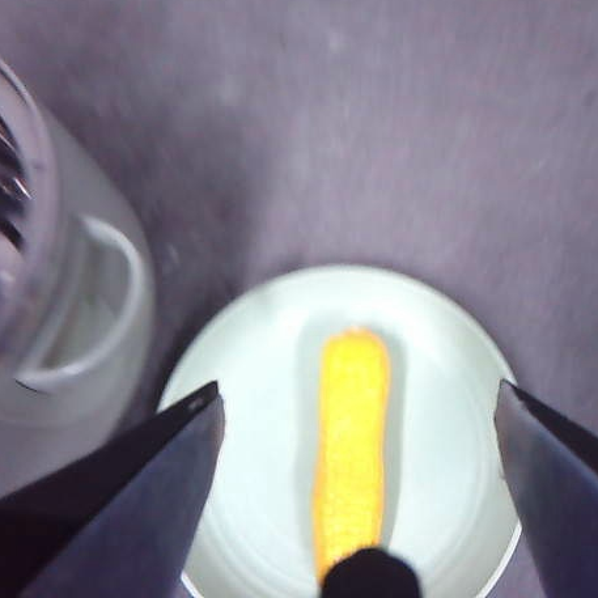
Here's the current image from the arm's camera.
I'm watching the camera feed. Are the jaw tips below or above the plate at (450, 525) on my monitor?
above

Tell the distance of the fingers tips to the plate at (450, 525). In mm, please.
about 214 mm

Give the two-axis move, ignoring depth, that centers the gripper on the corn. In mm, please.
left 6 mm; down 129 mm

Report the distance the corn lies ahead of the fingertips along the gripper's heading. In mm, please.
about 116 mm

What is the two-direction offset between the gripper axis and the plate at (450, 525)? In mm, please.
right 48 mm; down 162 mm

